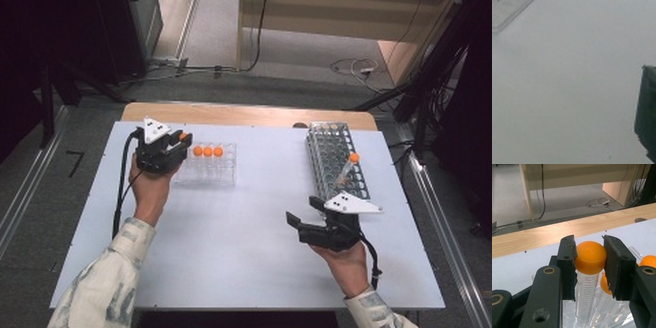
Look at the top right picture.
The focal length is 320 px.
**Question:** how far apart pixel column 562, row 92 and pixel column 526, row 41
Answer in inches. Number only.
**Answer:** 2.7

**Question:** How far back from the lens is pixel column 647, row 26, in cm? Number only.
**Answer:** 30.4

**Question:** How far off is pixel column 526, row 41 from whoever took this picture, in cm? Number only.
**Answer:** 28.8

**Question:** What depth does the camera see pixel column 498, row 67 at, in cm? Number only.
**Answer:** 26.4

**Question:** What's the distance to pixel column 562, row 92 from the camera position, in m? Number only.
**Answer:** 0.249

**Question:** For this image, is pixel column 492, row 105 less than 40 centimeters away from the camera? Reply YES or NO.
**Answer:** YES

